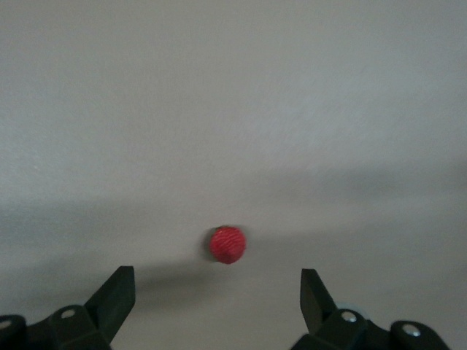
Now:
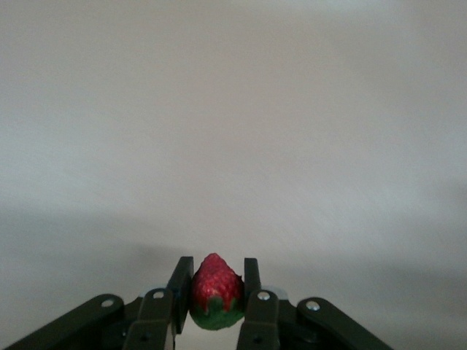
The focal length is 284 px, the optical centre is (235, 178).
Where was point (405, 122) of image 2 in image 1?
out of view
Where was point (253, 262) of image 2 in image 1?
on the gripper
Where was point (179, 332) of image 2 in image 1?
on the gripper
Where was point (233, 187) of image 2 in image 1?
[150, 63]
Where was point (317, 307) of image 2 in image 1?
on the gripper
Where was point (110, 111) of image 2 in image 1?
out of view
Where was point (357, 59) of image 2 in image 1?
out of view
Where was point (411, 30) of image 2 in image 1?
out of view
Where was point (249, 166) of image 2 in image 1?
[162, 37]
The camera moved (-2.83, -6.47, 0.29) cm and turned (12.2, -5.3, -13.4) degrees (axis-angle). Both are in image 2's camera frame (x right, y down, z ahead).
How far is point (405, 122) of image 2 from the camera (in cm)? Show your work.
In image 1: out of view, so can't triangulate
Depth by eye: about 28.3 cm
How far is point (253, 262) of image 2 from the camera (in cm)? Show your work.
In image 1: it moves with the camera, so can't triangulate
Depth by eye: about 15.3 cm
